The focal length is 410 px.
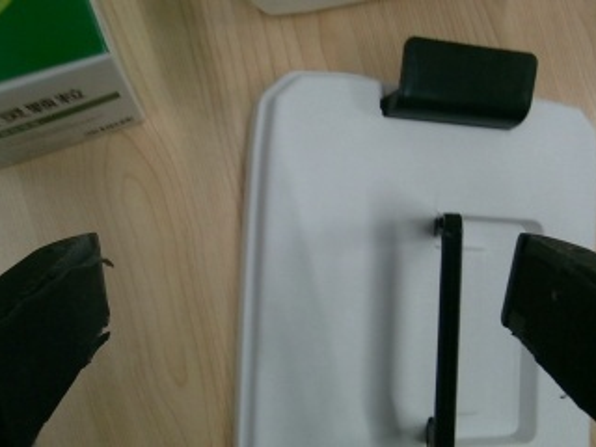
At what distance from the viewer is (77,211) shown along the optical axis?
0.591 ft

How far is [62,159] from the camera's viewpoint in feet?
0.587

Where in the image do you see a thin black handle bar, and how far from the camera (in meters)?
[447, 326], 0.154 meters

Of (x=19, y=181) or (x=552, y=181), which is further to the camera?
(x=552, y=181)

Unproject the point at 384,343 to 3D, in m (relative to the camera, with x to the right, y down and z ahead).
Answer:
(0.039, 0.055, 0.189)

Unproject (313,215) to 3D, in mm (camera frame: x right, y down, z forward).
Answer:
(7, -4, 179)

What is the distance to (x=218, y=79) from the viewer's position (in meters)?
0.196

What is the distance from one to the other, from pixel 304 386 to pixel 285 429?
2.0 centimetres

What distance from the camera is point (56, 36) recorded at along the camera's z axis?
0.362 feet

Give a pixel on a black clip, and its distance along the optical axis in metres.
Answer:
(459,82), 0.180 metres

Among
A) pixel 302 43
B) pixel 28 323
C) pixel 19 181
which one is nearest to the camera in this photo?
pixel 28 323

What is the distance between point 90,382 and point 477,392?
0.187m

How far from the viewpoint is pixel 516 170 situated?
20.6 centimetres

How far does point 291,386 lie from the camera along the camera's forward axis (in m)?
0.178

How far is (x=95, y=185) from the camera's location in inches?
7.17

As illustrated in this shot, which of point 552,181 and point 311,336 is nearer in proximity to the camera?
point 311,336

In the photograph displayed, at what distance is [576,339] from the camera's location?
7.3 centimetres

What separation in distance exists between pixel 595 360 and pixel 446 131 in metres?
0.143

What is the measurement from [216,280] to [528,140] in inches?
6.63
